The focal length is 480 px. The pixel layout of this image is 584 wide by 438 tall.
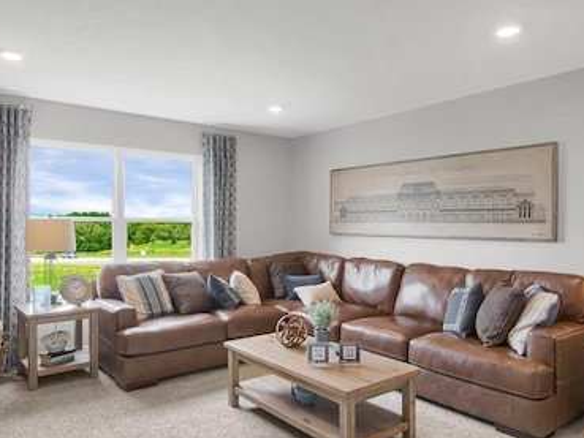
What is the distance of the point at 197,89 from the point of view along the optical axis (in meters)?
4.04

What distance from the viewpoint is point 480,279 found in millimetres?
3993

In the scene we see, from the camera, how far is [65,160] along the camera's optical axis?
471cm

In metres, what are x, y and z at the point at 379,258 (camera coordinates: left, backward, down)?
(-0.94, -5.24, 0.43)

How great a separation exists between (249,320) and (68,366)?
1560mm

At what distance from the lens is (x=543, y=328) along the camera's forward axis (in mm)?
3256

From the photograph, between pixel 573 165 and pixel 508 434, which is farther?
pixel 573 165

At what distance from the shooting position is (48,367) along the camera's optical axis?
3.84 meters

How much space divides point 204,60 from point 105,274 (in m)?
2.33

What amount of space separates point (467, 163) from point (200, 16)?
9.23 ft

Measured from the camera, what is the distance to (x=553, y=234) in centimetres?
382

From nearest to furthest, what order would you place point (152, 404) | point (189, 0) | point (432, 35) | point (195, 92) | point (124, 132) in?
point (189, 0) < point (432, 35) < point (152, 404) < point (195, 92) < point (124, 132)

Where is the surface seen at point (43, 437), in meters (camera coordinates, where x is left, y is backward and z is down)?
(1.52, -2.91, 1.33)

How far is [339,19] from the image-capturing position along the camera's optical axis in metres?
2.69

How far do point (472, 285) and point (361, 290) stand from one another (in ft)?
4.25

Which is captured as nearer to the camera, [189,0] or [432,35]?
[189,0]

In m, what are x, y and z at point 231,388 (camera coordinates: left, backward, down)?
(0.43, -3.42, 1.20)

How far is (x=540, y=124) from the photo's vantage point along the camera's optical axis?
12.7 feet

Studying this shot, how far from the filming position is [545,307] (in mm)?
3303

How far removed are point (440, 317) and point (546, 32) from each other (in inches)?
92.3

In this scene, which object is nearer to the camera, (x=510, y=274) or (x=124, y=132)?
(x=510, y=274)

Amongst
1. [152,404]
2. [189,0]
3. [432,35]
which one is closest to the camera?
[189,0]

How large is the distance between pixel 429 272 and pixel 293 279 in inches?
59.4
